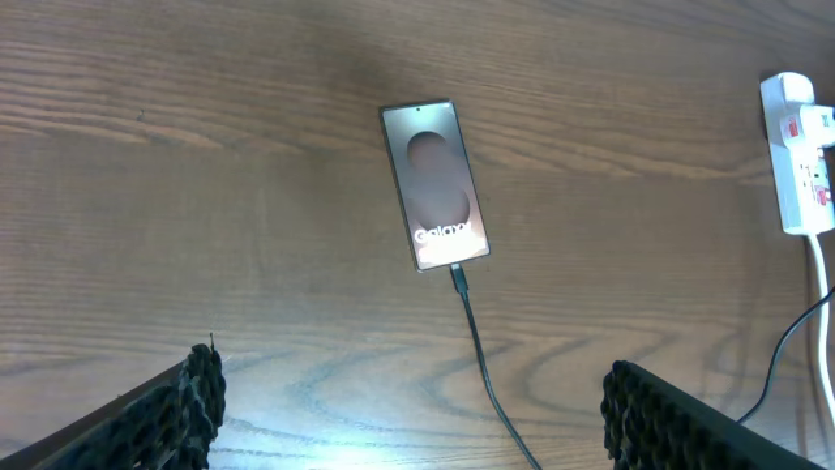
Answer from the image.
The overall length of the phone at (x=422, y=129) works out to 6.4 in.
The phone at (x=422, y=129) is approximately 3.0 in in width.
Seen from the camera, the phone at (x=422, y=129) lies at a depth of 16.6 in.
